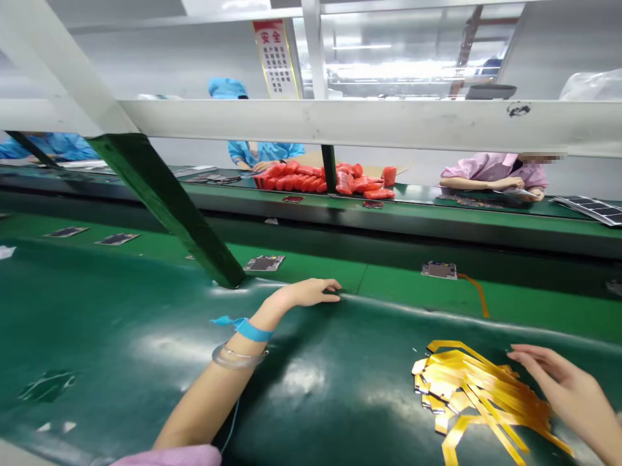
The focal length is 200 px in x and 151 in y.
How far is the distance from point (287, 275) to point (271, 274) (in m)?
0.042

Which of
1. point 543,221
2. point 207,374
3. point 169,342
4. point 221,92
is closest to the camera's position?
point 207,374

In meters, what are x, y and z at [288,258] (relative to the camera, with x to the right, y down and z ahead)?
(-0.059, 0.099, 0.628)

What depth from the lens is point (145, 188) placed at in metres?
0.357

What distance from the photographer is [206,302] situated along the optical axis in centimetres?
54.4

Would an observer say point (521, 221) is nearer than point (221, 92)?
Yes

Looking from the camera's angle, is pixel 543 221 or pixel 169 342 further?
pixel 543 221

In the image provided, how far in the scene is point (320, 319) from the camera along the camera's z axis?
1.392 ft

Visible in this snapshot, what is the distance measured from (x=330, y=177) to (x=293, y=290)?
0.717 m

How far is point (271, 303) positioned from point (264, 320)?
0.103ft

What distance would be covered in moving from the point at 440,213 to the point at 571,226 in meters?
0.462

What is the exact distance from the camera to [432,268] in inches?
19.16

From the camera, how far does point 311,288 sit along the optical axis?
379 millimetres

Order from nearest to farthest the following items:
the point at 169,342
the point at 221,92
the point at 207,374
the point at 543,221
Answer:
1. the point at 207,374
2. the point at 169,342
3. the point at 543,221
4. the point at 221,92

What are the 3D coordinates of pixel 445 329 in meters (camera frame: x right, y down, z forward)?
(0.256, 0.249, 0.339)

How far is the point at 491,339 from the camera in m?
0.305

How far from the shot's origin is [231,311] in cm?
51.3

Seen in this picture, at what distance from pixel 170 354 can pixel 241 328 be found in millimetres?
198

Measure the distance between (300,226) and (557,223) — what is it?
0.955m

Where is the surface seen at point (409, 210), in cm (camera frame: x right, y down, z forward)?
(39.7, -12.2, 75.6)

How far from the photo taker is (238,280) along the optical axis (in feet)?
1.787

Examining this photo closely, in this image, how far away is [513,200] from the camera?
0.774 metres

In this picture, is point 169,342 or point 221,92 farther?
point 221,92
